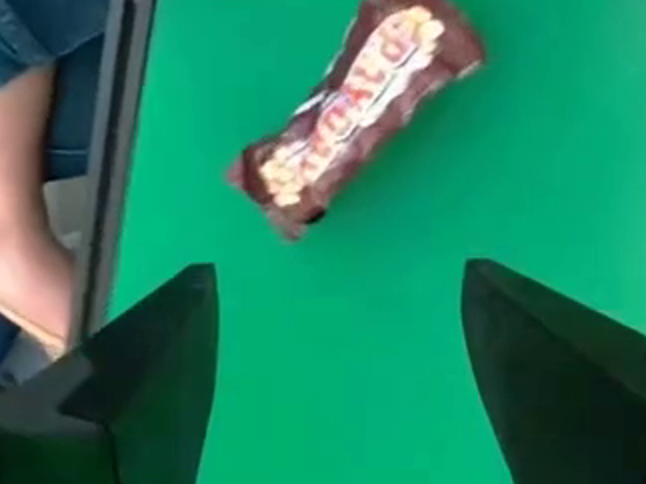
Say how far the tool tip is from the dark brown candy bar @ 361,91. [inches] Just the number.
4.2
